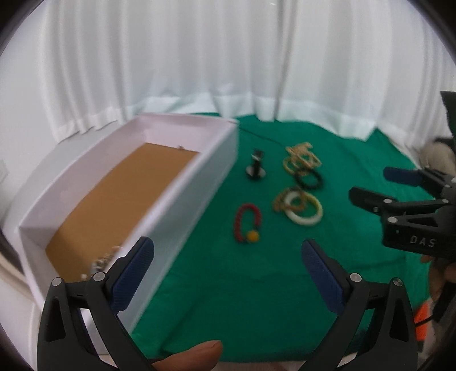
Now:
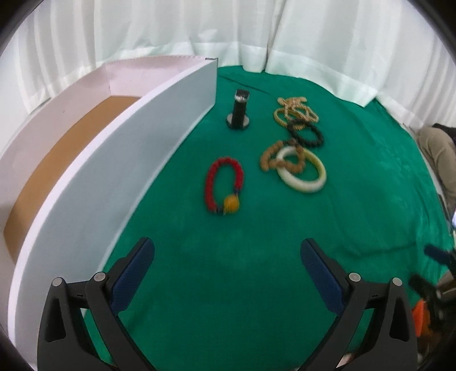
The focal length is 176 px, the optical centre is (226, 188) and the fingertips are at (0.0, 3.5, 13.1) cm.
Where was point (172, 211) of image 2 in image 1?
[212, 242]
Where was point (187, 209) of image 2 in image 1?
[223, 241]
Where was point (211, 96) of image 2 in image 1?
[234, 153]
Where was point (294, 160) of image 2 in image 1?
[297, 202]
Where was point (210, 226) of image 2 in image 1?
[239, 252]
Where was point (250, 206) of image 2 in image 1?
[267, 237]
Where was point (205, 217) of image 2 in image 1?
[235, 246]
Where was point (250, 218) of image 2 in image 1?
[266, 245]
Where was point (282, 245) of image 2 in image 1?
[288, 263]
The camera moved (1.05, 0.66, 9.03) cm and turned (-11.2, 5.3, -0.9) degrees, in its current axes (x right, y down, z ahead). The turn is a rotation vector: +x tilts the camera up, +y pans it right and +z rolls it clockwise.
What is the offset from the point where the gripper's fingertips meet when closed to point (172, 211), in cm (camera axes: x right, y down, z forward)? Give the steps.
In image 1: (212, 242)
Lens distortion: small
With the camera's turn undone = (212, 242) rotated by (11.2, -5.3, 0.9) degrees = (196, 206)
Disparity in x = 196 - 172 = 24 px
Pixels from centre = 196 - 226 = -30 px
Depth = (focal length * move right - pixels from centre * move ahead) / disparity = (176 * 1.05 - (-30) * 9.03) / 24 = (184.8 - (-270.9)) / 24 = 455.7 / 24 = 19.0 cm
Right of the camera ~ -6.0 cm
Down from the camera ~ 2.5 cm
From the fingertips = (right, down, depth) - fingertips = (-6.0, 2.5, 19.0) - (0.0, 3.5, 13.1) = (-6.0, -1.0, 5.9) cm
Would closing now pinch that exact spot? no
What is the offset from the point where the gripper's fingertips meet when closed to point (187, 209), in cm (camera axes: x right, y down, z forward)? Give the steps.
In image 1: (223, 241)
Lens distortion: small
With the camera's turn undone = (223, 241) rotated by (11.2, -5.3, 0.9) degrees = (206, 205)
Disparity in x = 206 - 187 = 19 px
Pixels from centre = 206 - 226 = -20 px
Depth = (focal length * move right - pixels from centre * move ahead) / disparity = (176 * 1.05 - (-20) * 9.03) / 19 = (184.8 - (-180.6)) / 19 = 365.4 / 19 = 19.2 cm
Right of the camera = (x - centre x) * depth / focal length = (187 - 226) * 19.2 / 176 = -4.3 cm
Down from the camera = (y - centre y) * depth / focal length = (209 - 188) * 19.2 / 176 = 2.3 cm
From the fingertips = (right, down, depth) - fingertips = (-4.3, 2.3, 19.2) - (0.0, 3.5, 13.1) = (-4.3, -1.2, 6.1) cm
Would closing now pinch that exact spot? no
